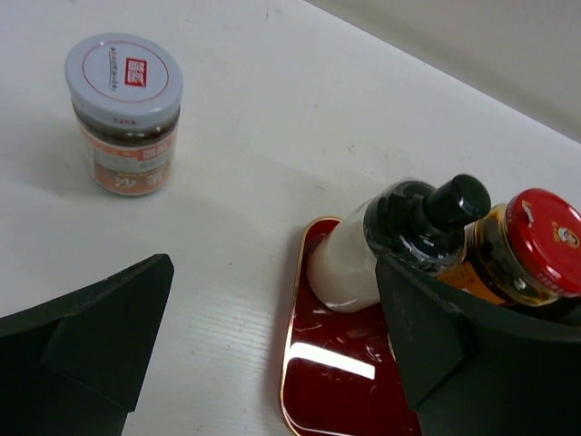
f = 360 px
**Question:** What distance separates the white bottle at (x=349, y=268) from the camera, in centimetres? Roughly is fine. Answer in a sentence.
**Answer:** The z-distance from the camera to the white bottle at (x=349, y=268) is 23cm.

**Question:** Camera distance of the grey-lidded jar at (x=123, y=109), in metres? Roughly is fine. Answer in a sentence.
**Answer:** The range from the camera to the grey-lidded jar at (x=123, y=109) is 0.19m.

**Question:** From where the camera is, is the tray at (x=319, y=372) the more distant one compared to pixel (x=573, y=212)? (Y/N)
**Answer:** Y

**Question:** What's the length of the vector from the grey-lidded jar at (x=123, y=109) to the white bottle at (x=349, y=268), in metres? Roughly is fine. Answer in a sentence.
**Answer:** The real-world distance between the grey-lidded jar at (x=123, y=109) and the white bottle at (x=349, y=268) is approximately 0.16m.

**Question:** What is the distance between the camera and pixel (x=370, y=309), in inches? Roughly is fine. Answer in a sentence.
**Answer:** From where the picture was taken, pixel (x=370, y=309) is about 12in away.

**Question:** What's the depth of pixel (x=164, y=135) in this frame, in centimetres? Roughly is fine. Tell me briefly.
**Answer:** Looking through the camera, pixel (x=164, y=135) is about 22cm away.

